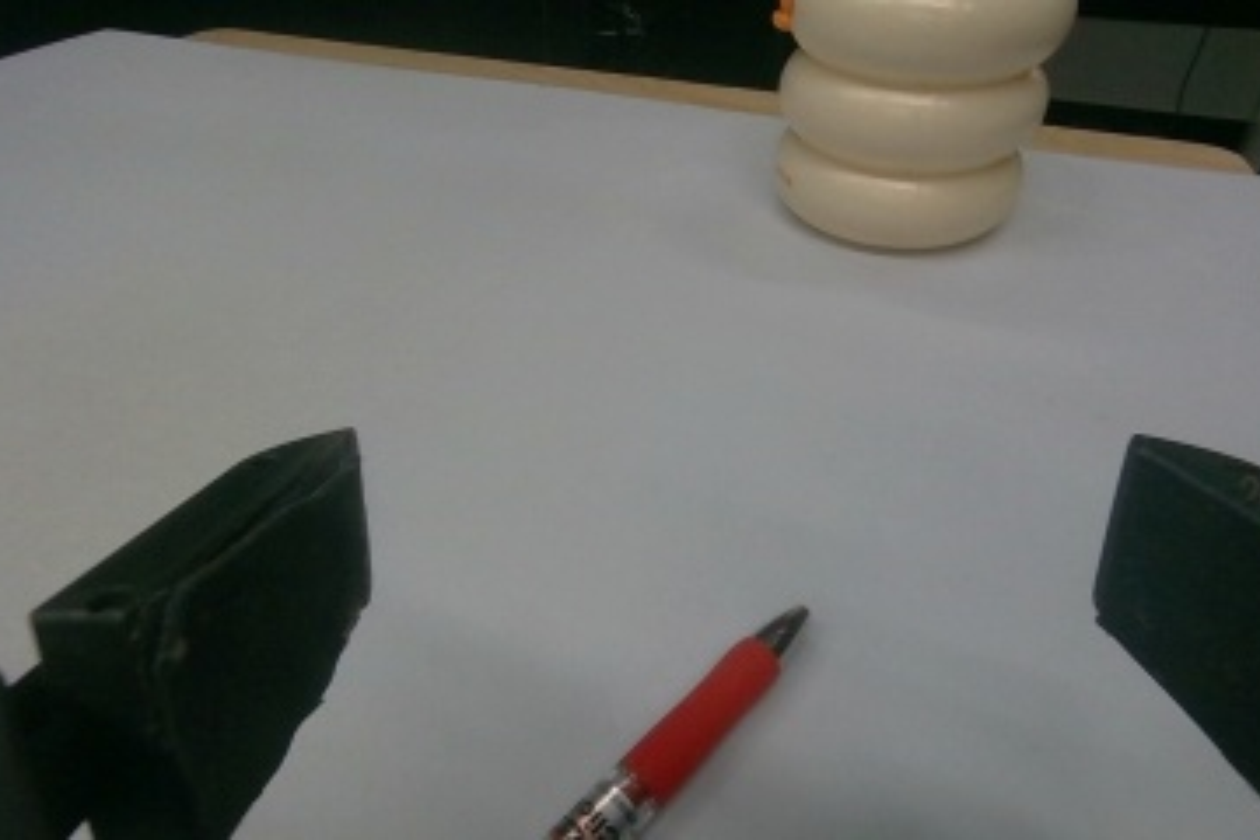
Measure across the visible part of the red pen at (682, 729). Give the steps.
Physical span ≈ 1.1 cm
Endpoints: (667, 714), (707, 754)
Span in pixels = √((707 - 667)² + (754 - 714)²) = 57 px
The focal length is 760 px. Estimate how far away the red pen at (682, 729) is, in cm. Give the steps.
Depth = focal length × physical span / span in pixels = 760 × 1.1 / 57 = 14.7 cm
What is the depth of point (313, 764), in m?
0.16
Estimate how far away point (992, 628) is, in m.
0.18
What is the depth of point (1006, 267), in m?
0.30
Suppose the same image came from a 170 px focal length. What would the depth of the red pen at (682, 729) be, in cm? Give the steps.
Depth = focal length × physical span / span in pixels = 170 × 1.1 / 57 = 3.3 cm
